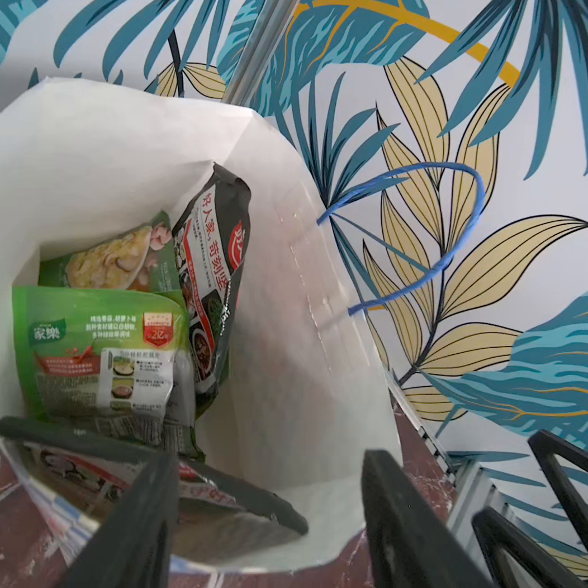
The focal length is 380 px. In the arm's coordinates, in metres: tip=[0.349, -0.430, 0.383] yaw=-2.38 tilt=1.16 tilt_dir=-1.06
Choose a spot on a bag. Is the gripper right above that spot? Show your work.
Bag: pixel (92, 155)
Going straight down, the gripper lands at: (78, 519)
Offset right in the image ≈ -0.077 m (measured parallel to the ground, though from here the point appears right of the landing spot)
Offset up in the image ≈ 0.220 m
Image right, in the arm's axes = (cos(yaw), sin(yaw)) = (cos(-2.38), sin(-2.38)) = (-0.724, -0.690)
Image up, in the arm's axes = (-sin(yaw), cos(yaw)) = (0.690, -0.724)
Move = offset right × image right + offset up × image up = -0.077 × (-0.724, -0.690) + 0.220 × (0.690, -0.724) = (0.208, -0.106) m
New position = tip + move = (0.349, -0.430) + (0.208, -0.106) = (0.557, -0.536) m
Distance to move = √(0.208² + (-0.106)²) = 0.233 m
Lined up (within 0.02 m)? 0.233 ≥ 0.02, so no
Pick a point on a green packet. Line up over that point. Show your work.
Green packet: pixel (96, 341)
Going straight down, the gripper lands at: (78, 519)
Offset right in the image ≈ -0.035 m (measured parallel to the ground, though from here the point appears right of the landing spot)
Offset up in the image ≈ 0.102 m
Image right, in the arm's axes = (cos(yaw), sin(yaw)) = (cos(-2.38), sin(-2.38)) = (-0.724, -0.690)
Image up, in the arm's axes = (-sin(yaw), cos(yaw)) = (0.690, -0.724)
Move = offset right × image right + offset up × image up = -0.035 × (-0.724, -0.690) + 0.102 × (0.690, -0.724) = (0.096, -0.050) m
New position = tip + move = (0.349, -0.430) + (0.096, -0.050) = (0.445, -0.480) m
Distance to move = √(0.096² + (-0.050)²) = 0.108 m
Lined up to begin with (within 0.02 m)? 0.108 ≥ 0.02, so no
